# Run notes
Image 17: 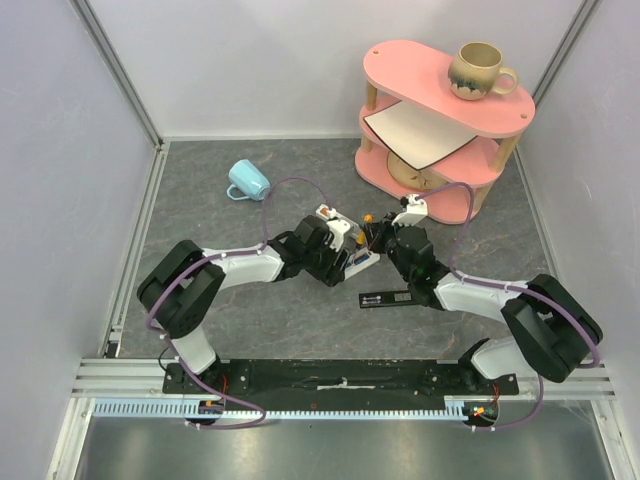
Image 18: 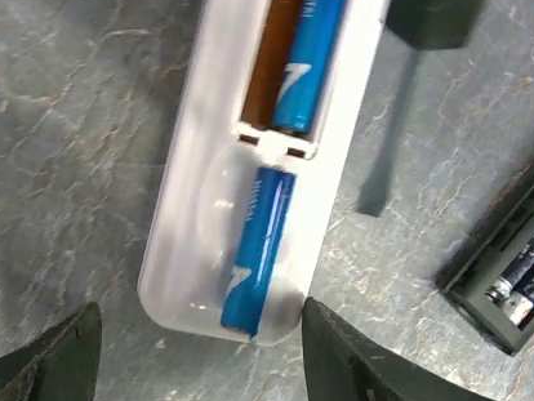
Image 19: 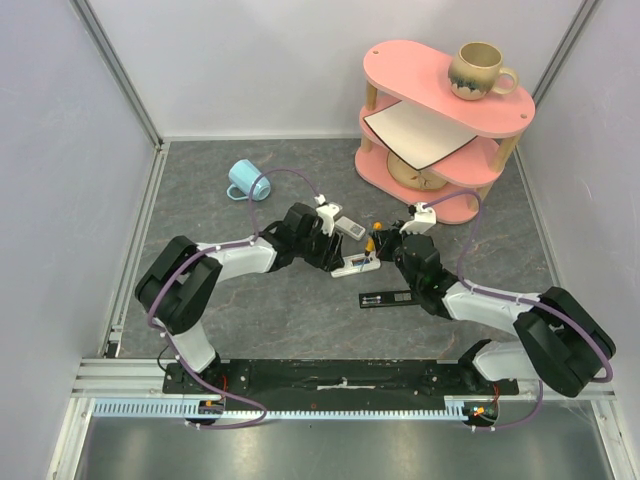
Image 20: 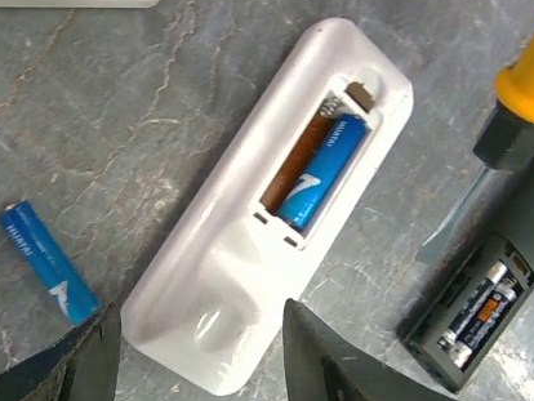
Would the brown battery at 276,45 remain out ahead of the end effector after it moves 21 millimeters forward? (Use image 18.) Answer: Yes
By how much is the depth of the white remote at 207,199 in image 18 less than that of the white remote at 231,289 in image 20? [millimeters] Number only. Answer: 31
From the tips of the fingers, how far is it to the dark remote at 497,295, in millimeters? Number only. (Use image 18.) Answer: 102
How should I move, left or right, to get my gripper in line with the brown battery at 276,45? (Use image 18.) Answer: right
